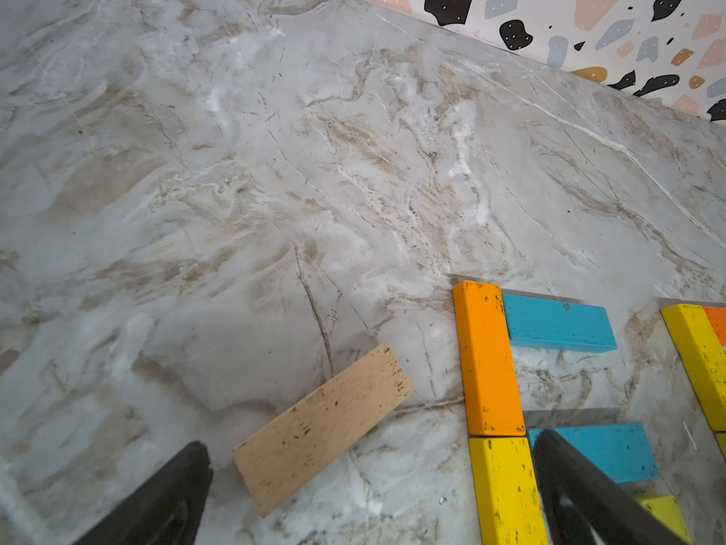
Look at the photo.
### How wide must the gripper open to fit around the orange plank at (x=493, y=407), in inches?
1.2 in

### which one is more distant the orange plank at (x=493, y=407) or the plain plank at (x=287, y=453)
The orange plank

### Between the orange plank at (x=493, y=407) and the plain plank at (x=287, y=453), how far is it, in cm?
11.4 cm

